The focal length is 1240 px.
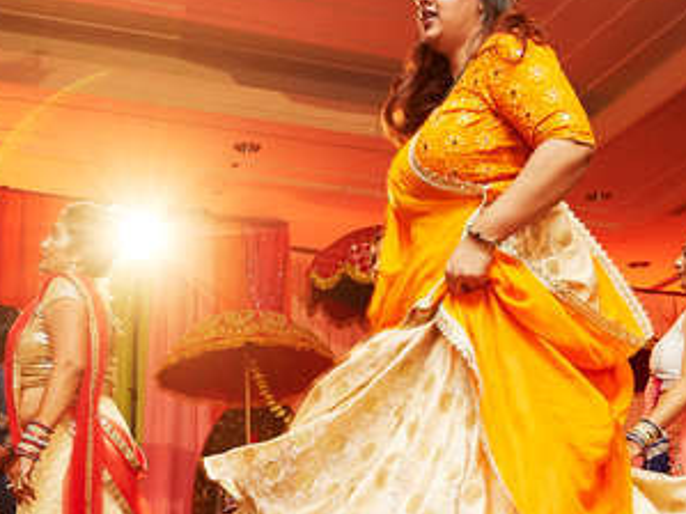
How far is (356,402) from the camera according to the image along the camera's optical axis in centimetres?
221

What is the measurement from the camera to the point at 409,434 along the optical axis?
7.18 feet

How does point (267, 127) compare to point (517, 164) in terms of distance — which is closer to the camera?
point (517, 164)

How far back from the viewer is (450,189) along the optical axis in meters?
2.34

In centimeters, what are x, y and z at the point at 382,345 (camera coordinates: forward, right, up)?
(229, 7, -16)

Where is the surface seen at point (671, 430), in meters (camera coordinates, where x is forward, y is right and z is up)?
(3.31, 0.87, -0.46)

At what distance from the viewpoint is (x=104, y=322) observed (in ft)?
11.8

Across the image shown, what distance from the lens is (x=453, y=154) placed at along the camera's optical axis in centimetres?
233

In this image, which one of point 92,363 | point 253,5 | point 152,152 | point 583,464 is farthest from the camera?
point 152,152

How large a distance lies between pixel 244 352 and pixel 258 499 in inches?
198

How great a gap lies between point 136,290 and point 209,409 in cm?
112

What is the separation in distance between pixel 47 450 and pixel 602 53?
543 centimetres

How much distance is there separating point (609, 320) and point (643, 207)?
7.93 metres

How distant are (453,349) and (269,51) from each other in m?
5.94

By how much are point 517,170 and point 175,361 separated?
17.2ft

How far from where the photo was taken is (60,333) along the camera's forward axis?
11.3 ft

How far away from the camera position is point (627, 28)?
7526 millimetres

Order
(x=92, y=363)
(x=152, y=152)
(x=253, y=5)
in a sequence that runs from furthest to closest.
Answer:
(x=152, y=152)
(x=253, y=5)
(x=92, y=363)

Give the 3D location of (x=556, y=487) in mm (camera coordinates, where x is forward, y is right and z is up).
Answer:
(2059, 355, -386)

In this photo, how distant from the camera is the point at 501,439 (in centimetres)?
211

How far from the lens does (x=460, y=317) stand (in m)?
2.24

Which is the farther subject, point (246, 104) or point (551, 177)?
point (246, 104)

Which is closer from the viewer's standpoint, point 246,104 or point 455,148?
point 455,148
